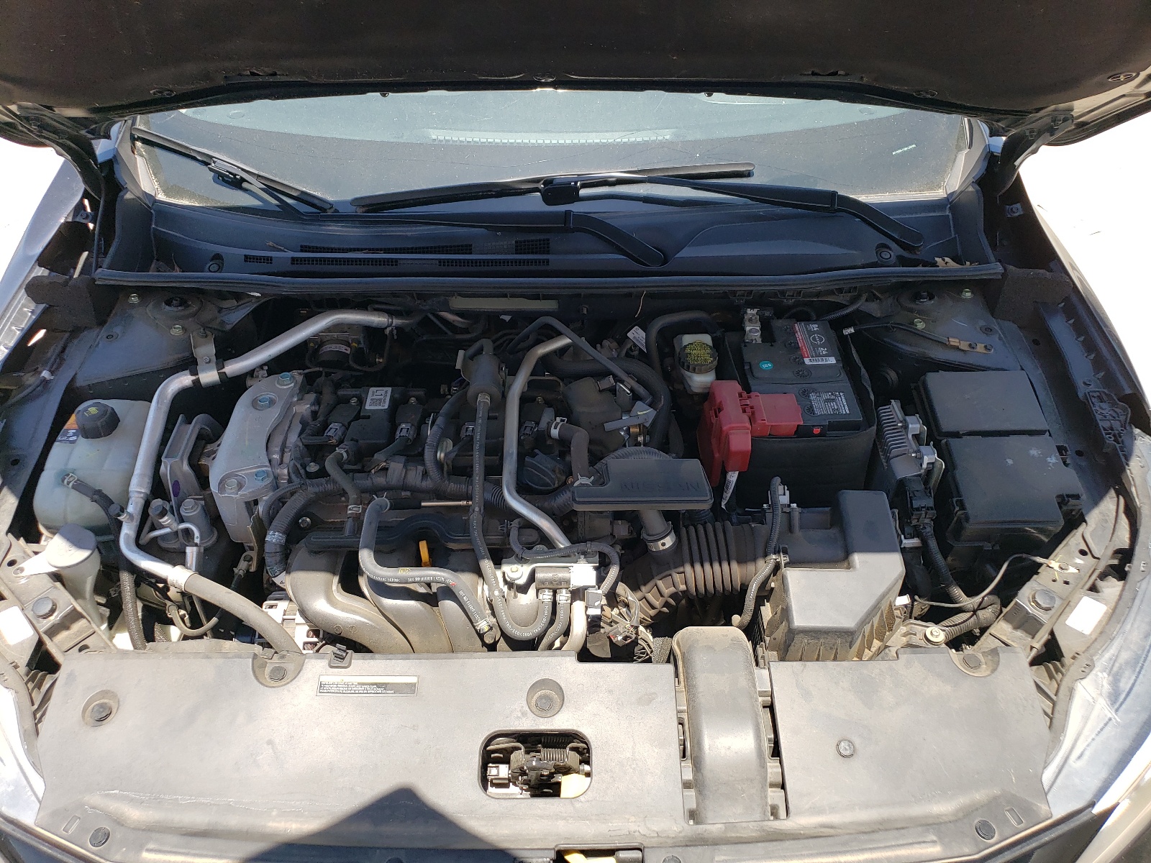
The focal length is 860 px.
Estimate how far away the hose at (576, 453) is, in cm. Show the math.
Edges: (555, 420), (586, 478)
Physical size ~ 9.2 cm
Size in the image = sqrt((586 - 555)**2 + (478 - 420)**2) = 66 px
Depth = focal length * physical size / size in the image = 860 * 9.2 / 66 = 119.9 cm
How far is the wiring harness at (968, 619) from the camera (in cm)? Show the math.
Edges: (944, 636), (1000, 603)
Physical size ~ 7.7 cm
Size in the image = sqrt((1000 - 944)**2 + (636 - 603)**2) = 65 px
Depth = focal length * physical size / size in the image = 860 * 7.7 / 65 = 101.9 cm
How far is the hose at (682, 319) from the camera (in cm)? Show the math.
Edges: (648, 362), (709, 316)
Physical size ~ 11.8 cm
Size in the image = sqrt((709 - 648)**2 + (362 - 316)**2) = 76 px
Depth = focal length * physical size / size in the image = 860 * 11.8 / 76 = 133.5 cm
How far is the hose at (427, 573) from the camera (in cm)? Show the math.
Edges: (367, 509), (492, 642)
Physical size ~ 23.9 cm
Size in the image = sqrt((492 - 367)**2 + (642 - 509)**2) = 183 px
Depth = focal length * physical size / size in the image = 860 * 23.9 / 183 = 112.3 cm
